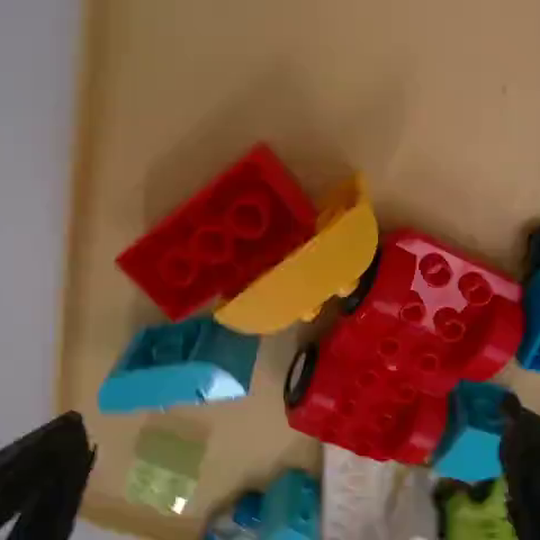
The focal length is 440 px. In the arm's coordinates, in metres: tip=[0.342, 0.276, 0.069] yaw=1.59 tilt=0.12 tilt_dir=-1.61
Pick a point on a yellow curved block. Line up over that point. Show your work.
Yellow curved block: pixel (307, 264)
Where the gripper would land: (315, 304)
Gap right in the picture: about -0.003 m
Gap up in the picture: about 0.015 m
Picture right, in the arm's axes = (cos(yaw), sin(yaw)) = (cos(1.59), sin(1.59)) = (-0.019, 1.000)
Picture up, in the arm's axes = (-sin(yaw), cos(yaw)) = (-1.000, -0.019)
Move = gap right * picture right + gap up * picture up = -0.003 * (-0.019, 1.000) + 0.015 * (-1.000, -0.019) = (-0.015, -0.003) m
Goal = tip + move = (0.342, 0.276) + (-0.015, -0.003) = (0.327, 0.273) m
Distance to move = sqrt((-0.015)^2 + (-0.003)^2) = 0.015 m
Lined up before moving (within 0.02 m)? 0.015 < 0.02, so yes
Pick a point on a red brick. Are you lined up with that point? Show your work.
Red brick: pixel (222, 234)
Where the gripper would land: (315, 304)
Gap right in the picture: about -0.031 m
Gap up in the picture: about 0.023 m
Picture right, in the arm's axes = (cos(yaw), sin(yaw)) = (cos(1.59), sin(1.59)) = (-0.019, 1.000)
Picture up, in the arm's axes = (-sin(yaw), cos(yaw)) = (-1.000, -0.019)
Move = gap right * picture right + gap up * picture up = -0.031 * (-0.019, 1.000) + 0.023 * (-1.000, -0.019) = (-0.022, -0.031) m
Goal = tip + move = (0.342, 0.276) + (-0.022, -0.031) = (0.320, 0.245) m
Distance to move = sqrt((-0.022)^2 + (-0.031)^2) = 0.038 m
Lined up (within 0.02 m)? 0.038 >= 0.02, so no
